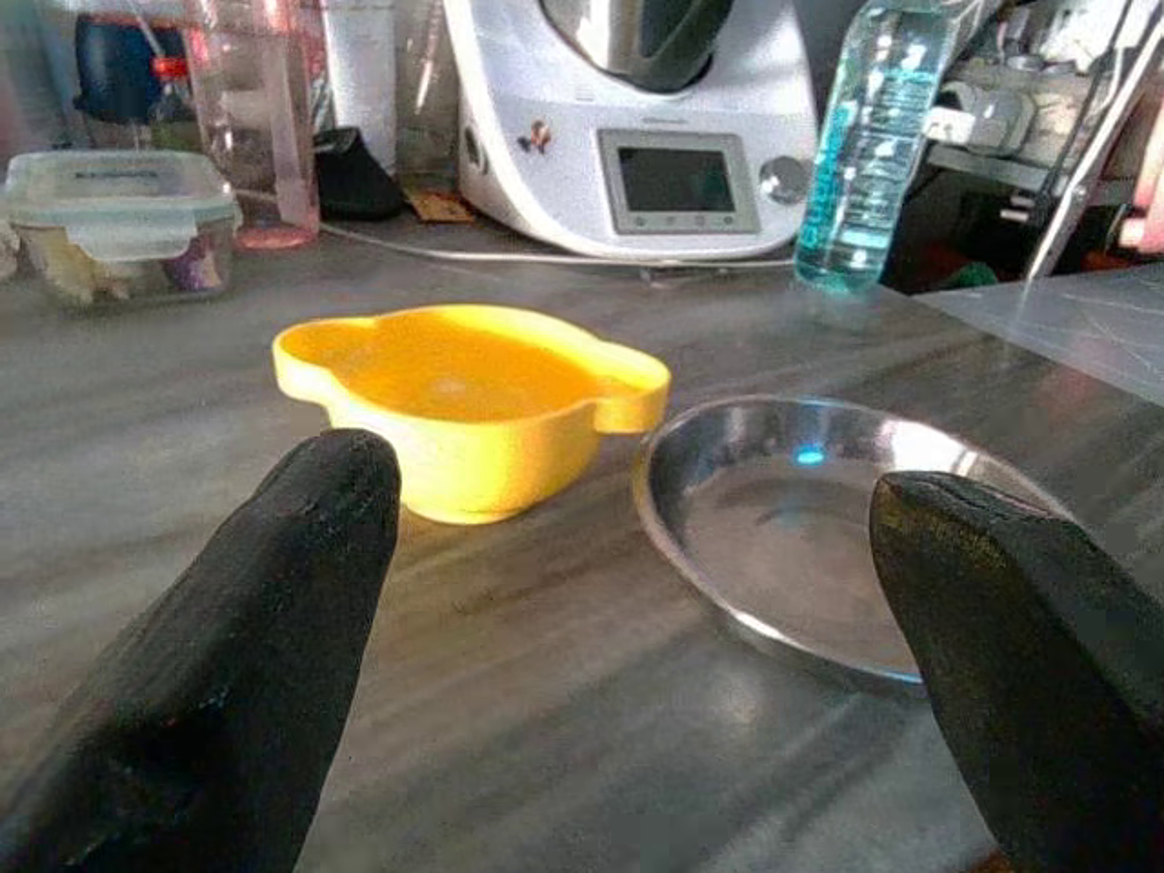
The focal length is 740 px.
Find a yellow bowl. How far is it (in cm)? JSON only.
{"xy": [495, 399], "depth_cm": 30.5}
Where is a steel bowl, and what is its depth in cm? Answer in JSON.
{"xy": [753, 486], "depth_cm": 30.5}
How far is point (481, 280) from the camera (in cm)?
52.0
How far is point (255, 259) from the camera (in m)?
0.52
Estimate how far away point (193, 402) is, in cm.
33.9
